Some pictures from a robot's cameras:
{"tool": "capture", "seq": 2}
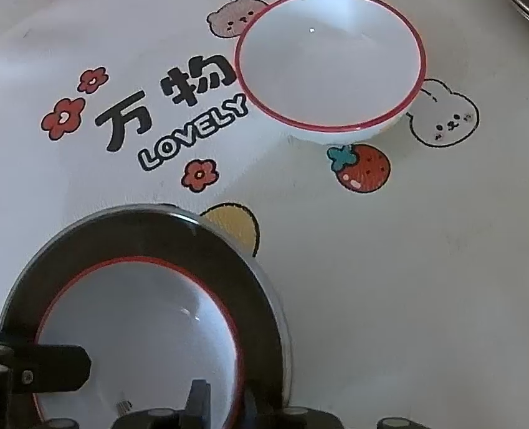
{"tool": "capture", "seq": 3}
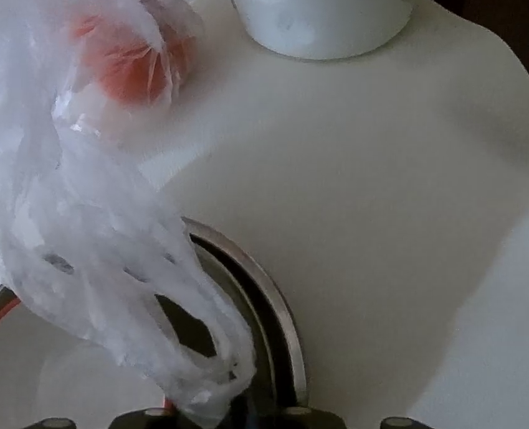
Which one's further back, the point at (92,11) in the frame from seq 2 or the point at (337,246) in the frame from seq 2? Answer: the point at (92,11) in the frame from seq 2
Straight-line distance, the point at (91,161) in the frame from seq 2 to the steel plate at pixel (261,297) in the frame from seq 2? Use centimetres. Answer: about 15.5 cm
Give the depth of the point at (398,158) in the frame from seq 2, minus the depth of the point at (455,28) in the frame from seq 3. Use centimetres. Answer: -3.3 cm
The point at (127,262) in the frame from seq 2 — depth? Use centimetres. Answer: about 15.1 cm
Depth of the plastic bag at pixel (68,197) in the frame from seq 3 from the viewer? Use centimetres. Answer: about 12.0 cm
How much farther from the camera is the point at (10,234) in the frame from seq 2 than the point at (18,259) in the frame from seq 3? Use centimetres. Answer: 12.8 cm
